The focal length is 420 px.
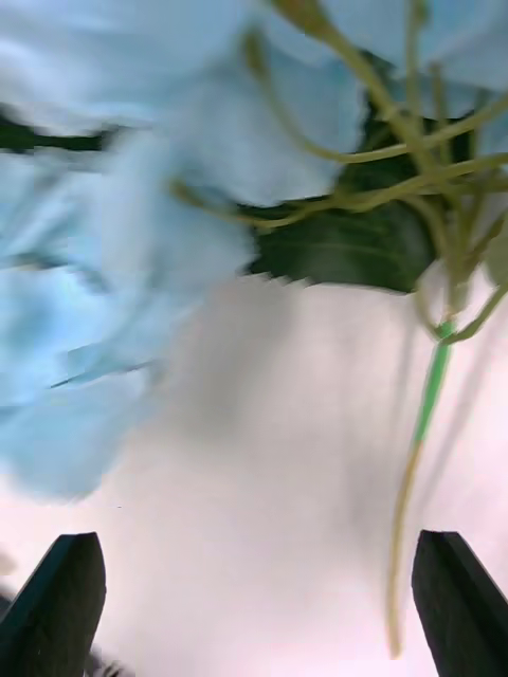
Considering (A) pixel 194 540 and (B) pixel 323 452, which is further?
(A) pixel 194 540

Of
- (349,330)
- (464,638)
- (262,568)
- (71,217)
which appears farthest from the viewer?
(262,568)

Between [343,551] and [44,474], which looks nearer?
[44,474]

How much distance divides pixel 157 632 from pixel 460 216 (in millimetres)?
297

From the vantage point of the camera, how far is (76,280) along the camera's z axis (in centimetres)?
11.4

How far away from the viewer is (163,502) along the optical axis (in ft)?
0.705

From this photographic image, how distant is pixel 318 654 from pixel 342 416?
0.144 meters

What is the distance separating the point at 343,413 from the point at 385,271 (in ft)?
0.193

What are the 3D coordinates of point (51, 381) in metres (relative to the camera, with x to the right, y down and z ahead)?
(-0.060, 0.013, 0.126)

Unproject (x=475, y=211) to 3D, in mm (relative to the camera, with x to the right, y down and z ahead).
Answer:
(60, -34, 108)

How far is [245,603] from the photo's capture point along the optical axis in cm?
21.9

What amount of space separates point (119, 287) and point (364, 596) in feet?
0.553

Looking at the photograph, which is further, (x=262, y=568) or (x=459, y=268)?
(x=262, y=568)

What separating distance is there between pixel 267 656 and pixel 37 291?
0.232m

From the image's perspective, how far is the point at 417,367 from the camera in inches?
5.33

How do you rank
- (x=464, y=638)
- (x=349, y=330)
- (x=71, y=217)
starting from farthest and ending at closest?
(x=349, y=330) > (x=71, y=217) > (x=464, y=638)

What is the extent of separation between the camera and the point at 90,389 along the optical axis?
13.6 cm

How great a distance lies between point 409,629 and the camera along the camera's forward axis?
179mm

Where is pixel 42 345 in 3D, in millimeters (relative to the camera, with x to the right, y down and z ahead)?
(-59, 2, 120)

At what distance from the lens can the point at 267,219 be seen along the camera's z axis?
0.120 m

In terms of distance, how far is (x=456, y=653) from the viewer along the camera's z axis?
0.083m

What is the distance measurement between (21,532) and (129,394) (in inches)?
8.72

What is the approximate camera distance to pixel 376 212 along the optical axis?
4.37 inches
